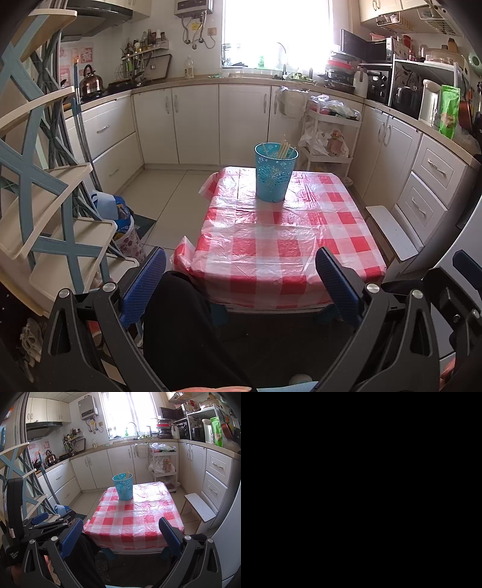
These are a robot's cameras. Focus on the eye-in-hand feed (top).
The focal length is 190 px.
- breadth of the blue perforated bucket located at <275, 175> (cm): 11.3
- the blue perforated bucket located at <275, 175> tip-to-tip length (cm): 19.8
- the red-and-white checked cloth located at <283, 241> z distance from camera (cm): 46.1
